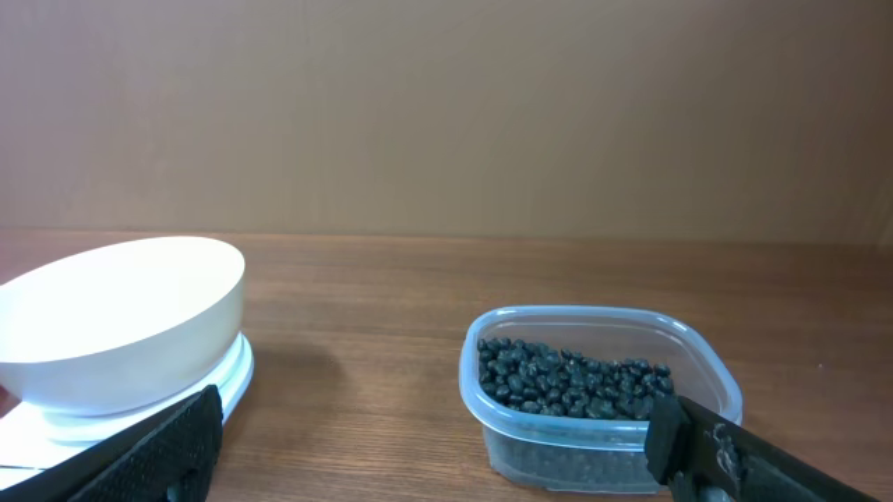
<question>What is the depth gap between the gripper fingertips and the bowl at (122,315), along the approach direction only?</question>
<answer>~246mm.</answer>
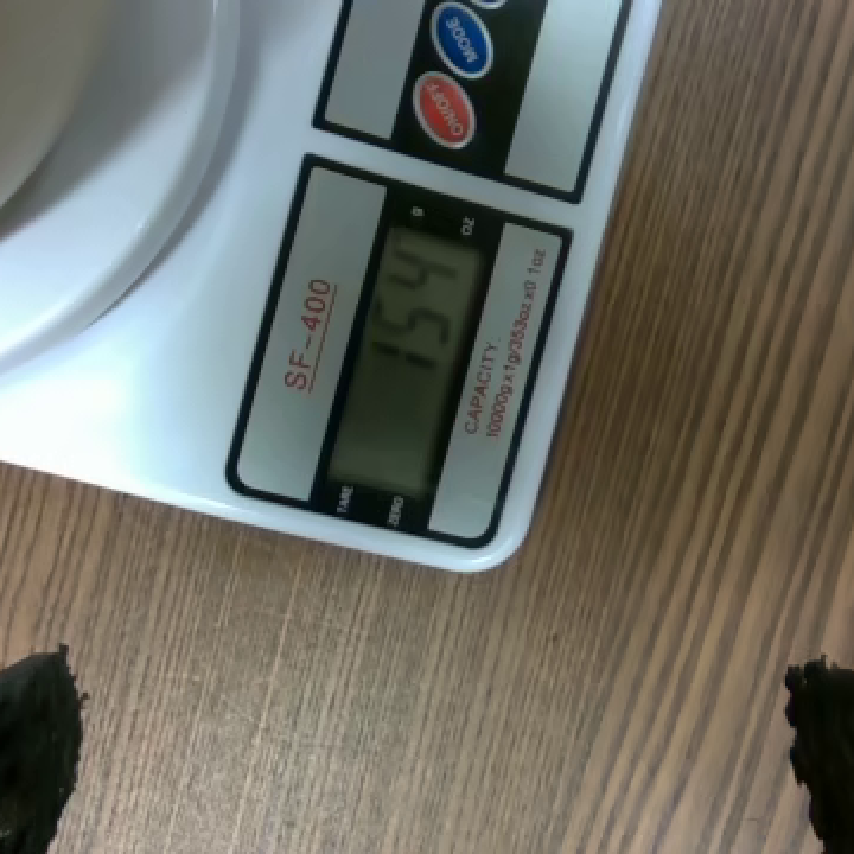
<question>What is the depth gap between the gripper fingertips and the blue button at (461,36), along the approach direction only?</question>
<answer>~100mm.</answer>
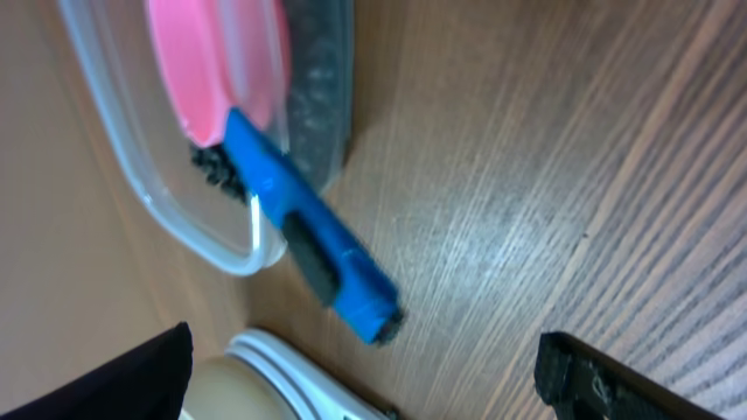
<question>What is the depth gap between the gripper fingertips and the pink scoop, along the approach direction only?</question>
<answer>~53mm.</answer>
